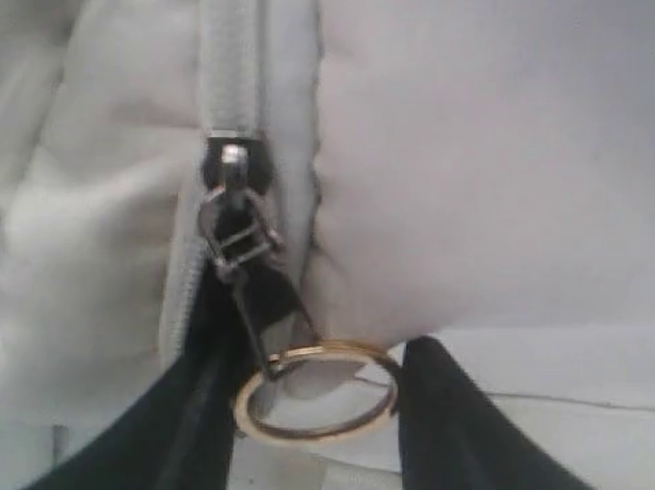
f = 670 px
Operator: Depth reading at the spot at pixel (609,369)?
[1] 16.3 cm
[2] 29.7 cm
[3] 54.1 cm
[4] 9.0 cm
Robot: [1] 16.3 cm
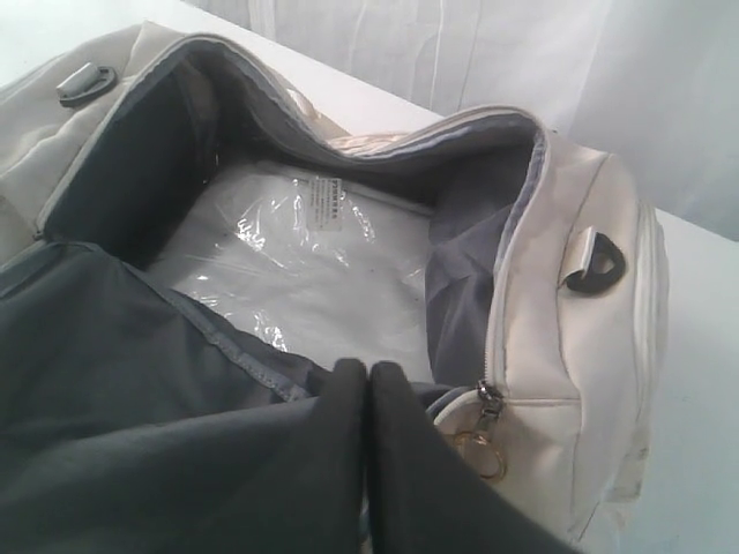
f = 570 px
Operator: Depth reading at the spot at pixel (155,181)?
[1] 133.8 cm
[2] 28.6 cm
[3] 80.0 cm
[4] 47.8 cm
Robot: [4] 47.8 cm
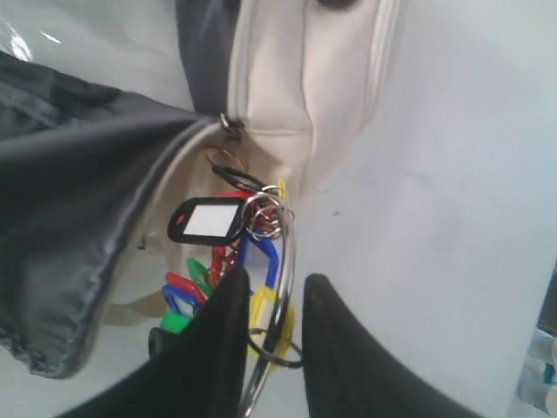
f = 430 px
Operator: Depth reading at the spot at pixel (195,185)?
[1] 11.1 cm
[2] 45.2 cm
[3] 17.7 cm
[4] 28.3 cm
Robot: [4] 28.3 cm
